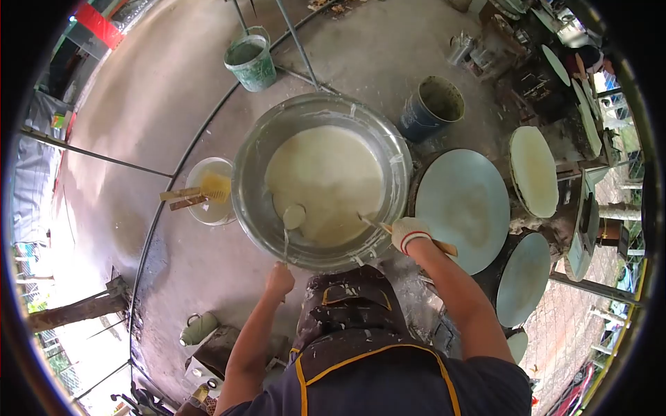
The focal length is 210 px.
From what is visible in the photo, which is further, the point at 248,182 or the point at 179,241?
the point at 179,241

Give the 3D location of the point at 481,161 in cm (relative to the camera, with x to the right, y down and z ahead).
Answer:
(46.3, -15.6, 54.3)

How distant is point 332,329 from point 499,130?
6.993 ft

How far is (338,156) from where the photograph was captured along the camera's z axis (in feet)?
2.421

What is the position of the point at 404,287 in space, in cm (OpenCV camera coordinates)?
(49.1, 53.7, 138.3)

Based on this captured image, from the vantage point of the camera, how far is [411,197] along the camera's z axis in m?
0.577

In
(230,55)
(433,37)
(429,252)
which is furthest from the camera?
(433,37)

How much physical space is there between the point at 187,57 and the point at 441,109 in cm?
255.6

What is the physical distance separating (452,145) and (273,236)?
1.549 m

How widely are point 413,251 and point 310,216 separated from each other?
0.436 meters

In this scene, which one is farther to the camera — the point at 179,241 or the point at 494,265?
the point at 179,241

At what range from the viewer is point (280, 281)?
0.481m

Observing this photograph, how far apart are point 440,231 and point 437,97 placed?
107.4cm

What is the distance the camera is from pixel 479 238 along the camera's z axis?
56.4 cm

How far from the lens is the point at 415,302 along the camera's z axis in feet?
4.625

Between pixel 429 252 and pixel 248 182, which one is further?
pixel 248 182

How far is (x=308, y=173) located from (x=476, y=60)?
194.5 centimetres

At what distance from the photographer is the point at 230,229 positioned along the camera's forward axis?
52.48 inches

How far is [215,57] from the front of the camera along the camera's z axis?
1.473 m

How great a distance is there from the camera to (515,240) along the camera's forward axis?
59.0 cm

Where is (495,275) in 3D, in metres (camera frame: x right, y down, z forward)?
(0.584, 0.233, 0.582)

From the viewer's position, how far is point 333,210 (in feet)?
2.533

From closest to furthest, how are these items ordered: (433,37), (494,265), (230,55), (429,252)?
(429,252)
(494,265)
(230,55)
(433,37)
